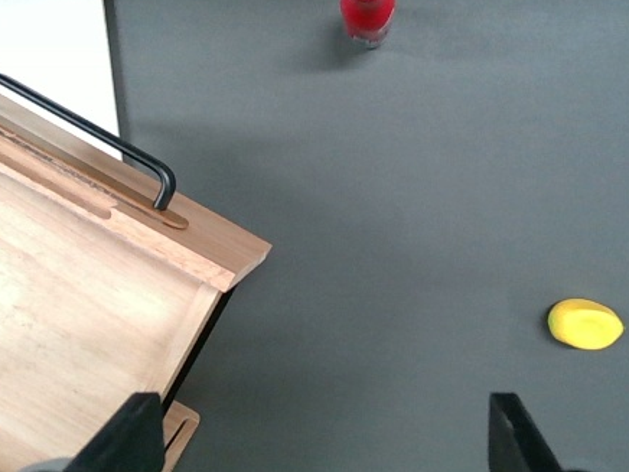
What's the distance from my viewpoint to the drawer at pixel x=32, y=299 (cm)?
49.4 centimetres

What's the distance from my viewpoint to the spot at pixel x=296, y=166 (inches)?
26.1 inches

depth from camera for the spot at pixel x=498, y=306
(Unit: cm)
67.0 centimetres

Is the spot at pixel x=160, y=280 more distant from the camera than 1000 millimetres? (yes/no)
No

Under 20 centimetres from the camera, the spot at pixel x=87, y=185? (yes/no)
No

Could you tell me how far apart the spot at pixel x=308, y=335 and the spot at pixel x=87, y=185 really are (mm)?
371 millimetres

